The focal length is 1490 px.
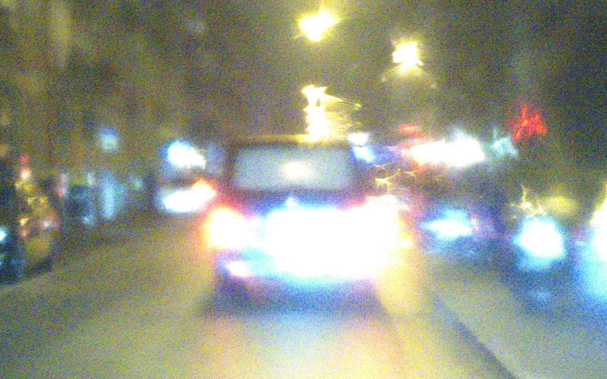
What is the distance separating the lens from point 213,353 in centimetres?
1271

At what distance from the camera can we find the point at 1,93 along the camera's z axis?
37465 mm

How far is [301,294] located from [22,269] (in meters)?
5.06

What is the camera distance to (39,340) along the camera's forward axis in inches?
543

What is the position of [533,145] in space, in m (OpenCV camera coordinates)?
(10.28, -1.95, 66.21)

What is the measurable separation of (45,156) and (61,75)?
313cm

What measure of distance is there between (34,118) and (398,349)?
29.6 metres

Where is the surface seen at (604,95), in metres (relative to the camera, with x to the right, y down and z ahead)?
(9.23, -2.86, 45.37)

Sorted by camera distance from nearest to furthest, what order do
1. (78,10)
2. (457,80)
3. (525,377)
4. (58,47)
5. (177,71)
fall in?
(525,377)
(58,47)
(78,10)
(457,80)
(177,71)

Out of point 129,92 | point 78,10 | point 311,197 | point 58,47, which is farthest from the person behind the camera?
point 129,92

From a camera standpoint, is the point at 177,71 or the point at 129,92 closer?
the point at 129,92

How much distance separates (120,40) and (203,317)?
43734mm

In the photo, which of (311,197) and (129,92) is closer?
(311,197)

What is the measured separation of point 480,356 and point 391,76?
220 ft

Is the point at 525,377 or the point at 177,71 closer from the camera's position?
the point at 525,377

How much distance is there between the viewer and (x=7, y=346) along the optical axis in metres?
13.3

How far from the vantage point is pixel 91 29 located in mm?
50472

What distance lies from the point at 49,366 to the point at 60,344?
1.86 m

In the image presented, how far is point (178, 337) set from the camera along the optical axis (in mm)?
13578

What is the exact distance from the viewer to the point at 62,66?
4507 cm

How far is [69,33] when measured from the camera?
47160 mm

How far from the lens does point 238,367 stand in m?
11.7

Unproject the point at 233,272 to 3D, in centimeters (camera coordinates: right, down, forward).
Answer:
(-79, 93, 1675)
